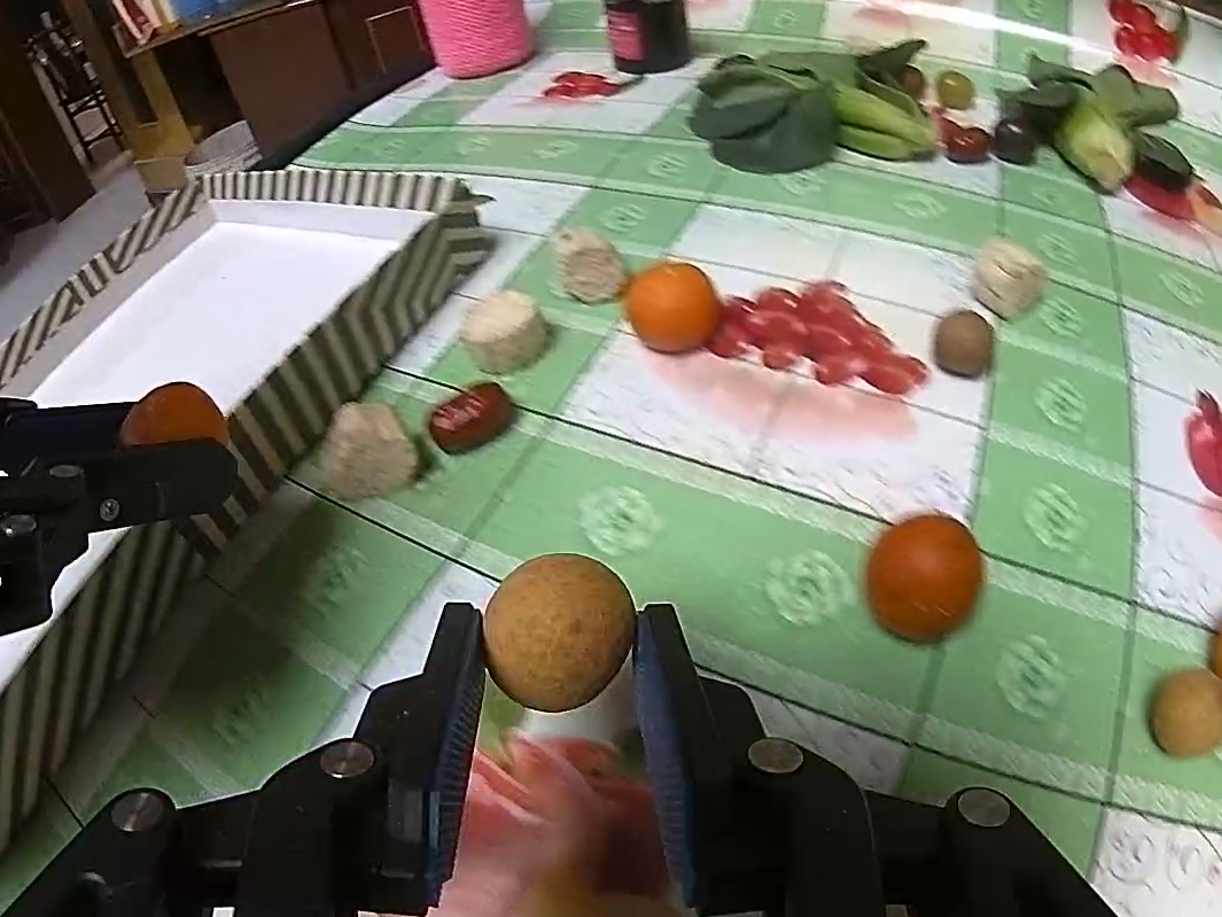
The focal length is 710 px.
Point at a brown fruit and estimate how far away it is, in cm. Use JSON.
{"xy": [559, 647], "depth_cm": 10.7}
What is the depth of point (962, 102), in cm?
33.7
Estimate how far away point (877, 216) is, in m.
0.277
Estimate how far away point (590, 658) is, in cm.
10.8
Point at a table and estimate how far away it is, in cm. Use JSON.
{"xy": [764, 457], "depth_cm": 20.6}
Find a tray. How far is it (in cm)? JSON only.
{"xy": [259, 296], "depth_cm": 32.2}
